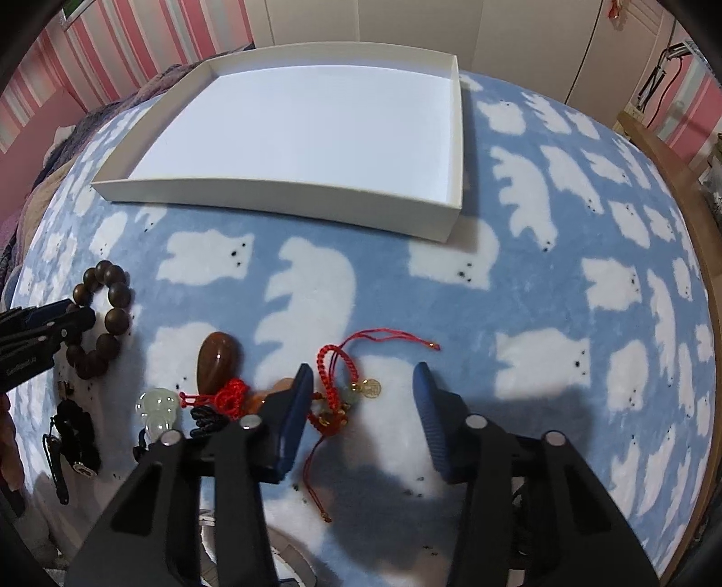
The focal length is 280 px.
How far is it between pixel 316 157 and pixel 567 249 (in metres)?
0.20

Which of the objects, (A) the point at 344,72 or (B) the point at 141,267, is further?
(A) the point at 344,72

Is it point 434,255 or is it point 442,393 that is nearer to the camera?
point 442,393

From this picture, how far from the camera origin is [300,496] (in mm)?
113

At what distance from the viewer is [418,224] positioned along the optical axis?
147mm

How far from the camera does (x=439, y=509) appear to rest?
108mm

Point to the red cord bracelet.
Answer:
[341, 389]

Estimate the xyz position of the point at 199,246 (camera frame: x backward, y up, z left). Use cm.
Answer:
(-16.5, 3.4, 11.1)

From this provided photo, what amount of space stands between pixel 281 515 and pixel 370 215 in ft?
0.57

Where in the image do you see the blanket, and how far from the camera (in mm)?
[542, 294], 148 mm

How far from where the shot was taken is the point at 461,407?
0.278 feet

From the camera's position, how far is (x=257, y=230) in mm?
167

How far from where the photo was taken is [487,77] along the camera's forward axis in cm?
24.7

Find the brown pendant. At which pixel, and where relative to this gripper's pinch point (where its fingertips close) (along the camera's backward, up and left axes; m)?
(217,361), offset (0.000, 0.002, 0.077)

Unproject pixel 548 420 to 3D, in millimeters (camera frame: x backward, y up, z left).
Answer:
(-121, -71, -108)

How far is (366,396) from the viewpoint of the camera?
0.13 metres

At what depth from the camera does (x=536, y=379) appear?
130 millimetres

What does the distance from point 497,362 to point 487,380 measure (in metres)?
0.01

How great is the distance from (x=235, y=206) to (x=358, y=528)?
20.8cm

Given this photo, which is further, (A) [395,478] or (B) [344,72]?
(B) [344,72]
